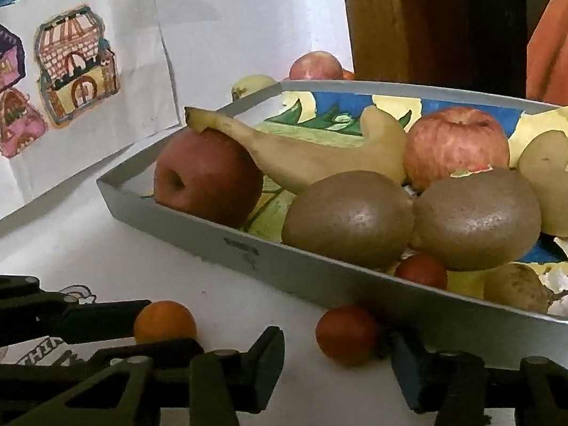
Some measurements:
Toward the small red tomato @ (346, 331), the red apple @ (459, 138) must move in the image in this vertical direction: down.
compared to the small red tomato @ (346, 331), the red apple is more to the right in this shot.
